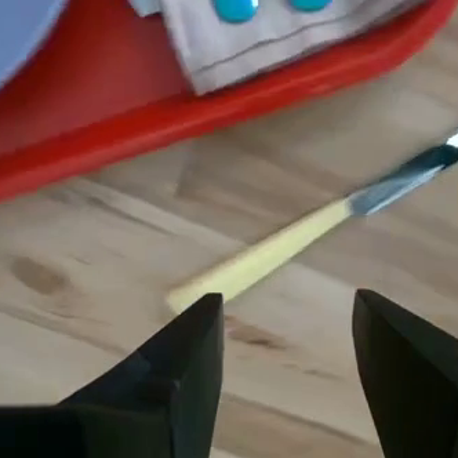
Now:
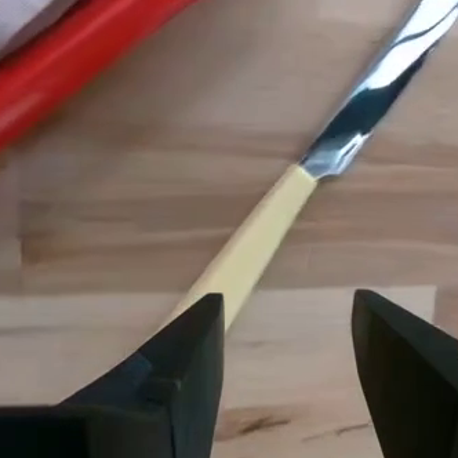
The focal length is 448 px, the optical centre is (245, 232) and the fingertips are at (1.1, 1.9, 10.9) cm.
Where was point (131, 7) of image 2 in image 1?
[292, 87]
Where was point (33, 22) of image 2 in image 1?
[232, 83]
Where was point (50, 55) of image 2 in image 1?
[234, 100]
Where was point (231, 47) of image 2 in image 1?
[337, 121]
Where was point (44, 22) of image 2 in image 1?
[237, 83]
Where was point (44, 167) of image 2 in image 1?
[206, 150]
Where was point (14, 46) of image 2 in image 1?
[218, 90]
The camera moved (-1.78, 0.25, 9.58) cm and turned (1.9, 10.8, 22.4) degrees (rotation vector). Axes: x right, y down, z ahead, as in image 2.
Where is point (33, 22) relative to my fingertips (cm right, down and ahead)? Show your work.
Match in image 1: (232, 83)
Lens distortion: small
Without the rotation = (232, 83) rotated by (-1.9, -10.8, -22.4) degrees = (94, 127)
Disparity in y = 127 − 22 = 105 px
Pixels from centre = 127 − 232 = -105 px
Depth = (focal length × move down − pixels from centre × move ahead) / disparity = (448 × 0.25 − (-105) × 9.58) / 105 = (112 − (-1005.9)) / 105 = 1117.9 / 105 = 10.6 cm
Right of the camera = (x − centre x) × depth / focal length = (33 − 245) × 10.6 / 448 = -5.0 cm
Down from the camera = (y − centre y) × depth / focal length = (22 − 232) × 10.6 / 448 = -5.0 cm
From the fingertips = (right, down, depth) − fingertips = (-5.0, -5.0, 10.6) − (1.1, 1.9, 10.9) = (-6.1, -6.9, -0.3) cm
Between the fingers? no
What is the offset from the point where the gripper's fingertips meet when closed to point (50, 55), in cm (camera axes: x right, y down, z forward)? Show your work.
Match in image 1: (234, 100)
Lens distortion: small
Without the rotation = (234, 100) rotated by (-1.9, -10.8, -22.4) degrees = (102, 143)
Disparity in y = 143 − 55 = 88 px
Pixels from centre = 143 − 232 = -89 px
Depth = (focal length × move down − pixels from centre × move ahead) / disparity = (448 × 0.25 − (-89) × 9.58) / 88 = (112 − (-852.62)) / 88 = 964.62 / 88 = 11.0 cm
Right of the camera = (x − centre x) × depth / focal length = (50 − 245) × 11.0 / 448 = -4.8 cm
Down from the camera = (y − centre y) × depth / focal length = (55 − 232) × 11.0 / 448 = -4.3 cm
From the fingertips = (right, down, depth) − fingertips = (-4.8, -4.3, 11.0) − (1.1, 1.9, 10.9) = (-5.9, -6.2, 0.1) cm
Between the fingers? no
